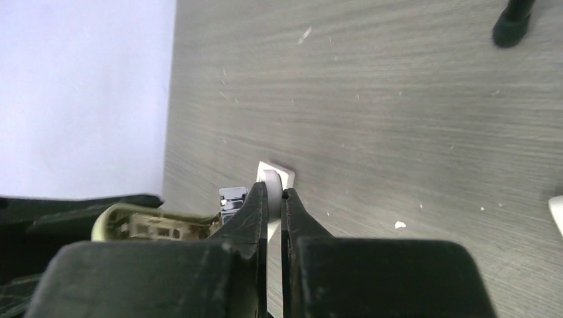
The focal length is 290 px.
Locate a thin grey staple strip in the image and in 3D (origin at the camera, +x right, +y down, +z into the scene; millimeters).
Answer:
(271, 184), at (-5, 12, 138)

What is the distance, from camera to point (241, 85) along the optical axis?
0.45 m

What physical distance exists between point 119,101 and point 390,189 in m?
0.66

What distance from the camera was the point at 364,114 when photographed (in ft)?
0.94

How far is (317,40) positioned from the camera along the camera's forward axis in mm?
332

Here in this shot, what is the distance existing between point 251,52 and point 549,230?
1.270 feet

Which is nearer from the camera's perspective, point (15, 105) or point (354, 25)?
point (354, 25)

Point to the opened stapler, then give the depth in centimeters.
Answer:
(159,224), 16.3 centimeters

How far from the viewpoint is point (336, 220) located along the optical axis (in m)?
0.31

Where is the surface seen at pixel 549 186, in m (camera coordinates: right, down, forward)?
(0.174, 0.017, 0.186)

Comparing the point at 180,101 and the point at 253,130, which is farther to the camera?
the point at 180,101

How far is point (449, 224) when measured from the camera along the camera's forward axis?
0.23 meters

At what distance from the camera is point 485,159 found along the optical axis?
21.2 cm

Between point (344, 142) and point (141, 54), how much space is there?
1.950 feet

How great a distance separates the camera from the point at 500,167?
20.5 cm

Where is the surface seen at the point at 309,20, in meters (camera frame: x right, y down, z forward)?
(0.031, -0.167, 0.341)

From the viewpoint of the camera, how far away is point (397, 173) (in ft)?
0.86

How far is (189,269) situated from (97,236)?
14.8cm

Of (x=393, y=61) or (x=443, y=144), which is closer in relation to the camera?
(x=443, y=144)
